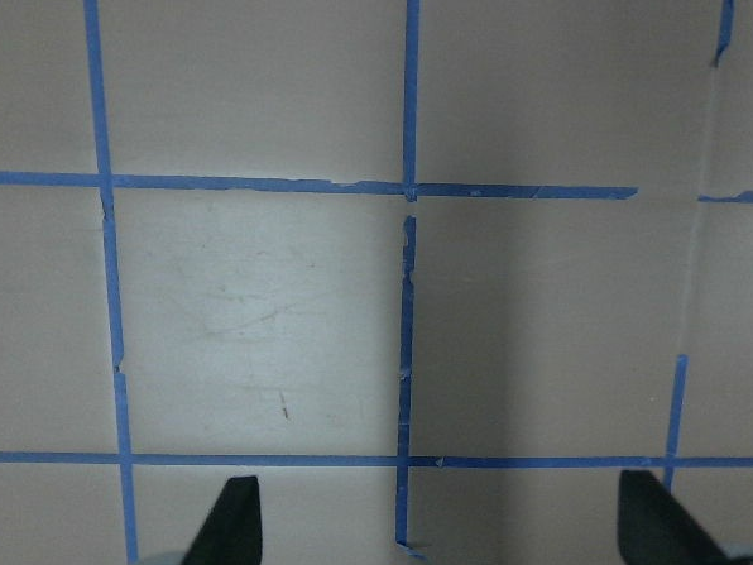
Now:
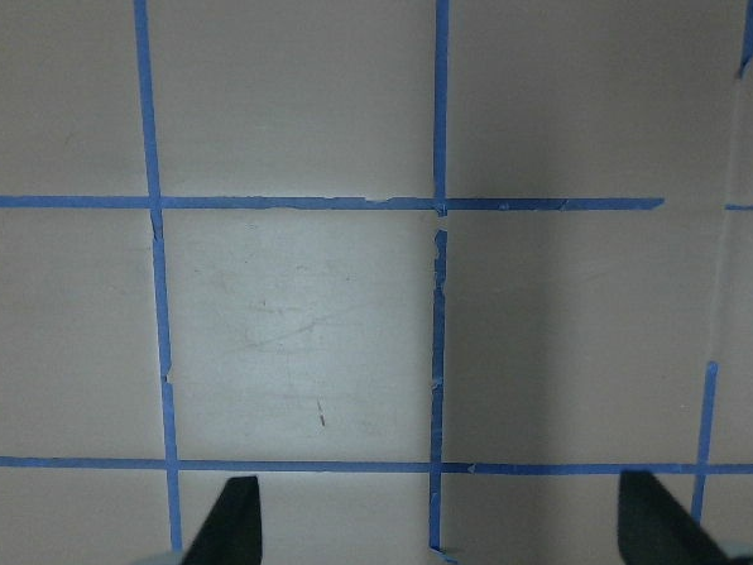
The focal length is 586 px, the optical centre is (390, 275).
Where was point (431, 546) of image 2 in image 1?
[397, 541]
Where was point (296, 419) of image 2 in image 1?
[256, 411]
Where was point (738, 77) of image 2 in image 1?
[713, 66]
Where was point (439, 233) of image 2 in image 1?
[408, 219]
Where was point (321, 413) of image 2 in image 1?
[284, 406]
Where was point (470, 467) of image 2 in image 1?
[438, 460]
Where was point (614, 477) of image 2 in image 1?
[586, 471]
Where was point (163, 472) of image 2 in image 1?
[116, 466]
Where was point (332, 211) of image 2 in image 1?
[297, 194]
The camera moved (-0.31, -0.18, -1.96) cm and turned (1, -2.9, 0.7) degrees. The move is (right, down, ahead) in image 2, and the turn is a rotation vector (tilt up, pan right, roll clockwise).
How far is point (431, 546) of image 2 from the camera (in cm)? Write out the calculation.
Same point in image 1: (397, 541)
Lens distortion: small
Without the rotation = (397, 541) rotated by (-1, 2.9, -0.7) degrees = (430, 554)
Disparity in y = 554 - 546 = 8 px, too small to triangulate
Depth: about 54.8 cm
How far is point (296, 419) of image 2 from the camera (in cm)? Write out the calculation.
Same point in image 1: (256, 411)
Lens distortion: small
Without the rotation = (256, 411) rotated by (-1, 2.9, -0.7) degrees = (288, 422)
Disparity in x = 288 - 296 = -8 px, too small to triangulate
Depth: about 52.5 cm
